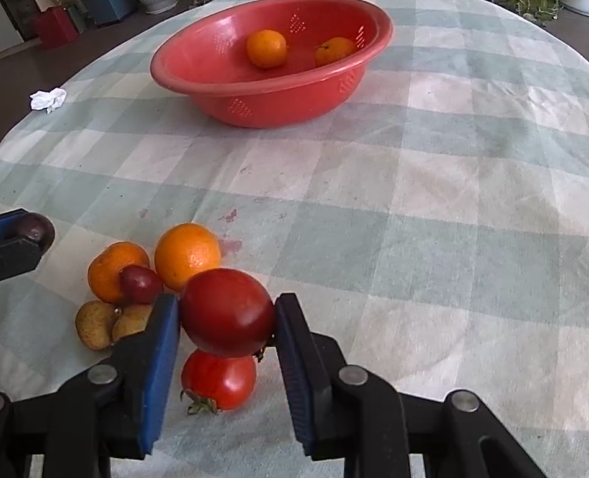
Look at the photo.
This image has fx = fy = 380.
How much distance lies between point x=538, y=229 and point x=262, y=459, point to point in m? A rough figure will do. -> 0.19 m
camera to point x=538, y=229 distance pls
Use m. A rough figure will do. -> 0.19 m
Out of point x=46, y=74 and point x=385, y=27, which one is the farther away? -> point x=46, y=74
Distance of point x=480, y=387 from camera < 0.09 m? -> no
Distance between point x=107, y=214 and point x=480, y=387 please
Use m. A rough figure will do. -> 0.26 m
Estimate the distance from the camera to point x=107, y=214. Use m. A rough figure will do. -> 0.26 m
How far apart, point to point, are point x=385, y=27 and point x=282, y=426 in m? A rough figure will do. -> 0.26 m
